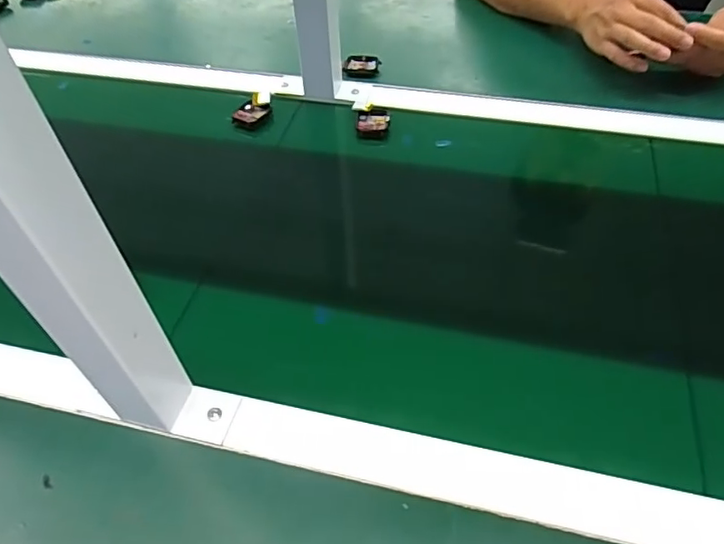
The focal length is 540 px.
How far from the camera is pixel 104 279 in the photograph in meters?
0.289

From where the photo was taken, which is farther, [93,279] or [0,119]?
[93,279]

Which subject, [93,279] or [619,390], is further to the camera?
[619,390]

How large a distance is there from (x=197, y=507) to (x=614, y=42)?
2.147ft

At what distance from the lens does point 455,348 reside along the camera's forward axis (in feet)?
1.667

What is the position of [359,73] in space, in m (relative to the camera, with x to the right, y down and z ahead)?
(-0.003, -0.254, 0.690)

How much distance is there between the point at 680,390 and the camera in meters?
0.407

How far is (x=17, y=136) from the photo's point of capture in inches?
8.65

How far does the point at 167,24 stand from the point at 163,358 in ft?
2.100

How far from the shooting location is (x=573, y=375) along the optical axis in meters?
0.464

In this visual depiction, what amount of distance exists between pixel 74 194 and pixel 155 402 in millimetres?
160

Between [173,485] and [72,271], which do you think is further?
[173,485]

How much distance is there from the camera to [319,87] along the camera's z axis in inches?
25.37

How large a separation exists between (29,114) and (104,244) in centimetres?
7.8

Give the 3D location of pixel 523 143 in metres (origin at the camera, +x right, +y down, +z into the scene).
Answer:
(0.187, -0.148, 0.623)

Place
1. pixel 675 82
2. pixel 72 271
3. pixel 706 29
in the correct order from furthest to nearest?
pixel 675 82 → pixel 706 29 → pixel 72 271

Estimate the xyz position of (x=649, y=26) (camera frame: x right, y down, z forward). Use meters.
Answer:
(0.319, -0.272, 0.595)

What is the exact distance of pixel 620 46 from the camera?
63.2cm

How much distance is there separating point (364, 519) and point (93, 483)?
187mm

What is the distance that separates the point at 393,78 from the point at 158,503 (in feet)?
1.810

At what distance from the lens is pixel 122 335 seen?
1.024 ft

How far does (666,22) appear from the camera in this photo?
0.588 metres

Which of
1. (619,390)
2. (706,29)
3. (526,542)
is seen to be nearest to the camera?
(526,542)
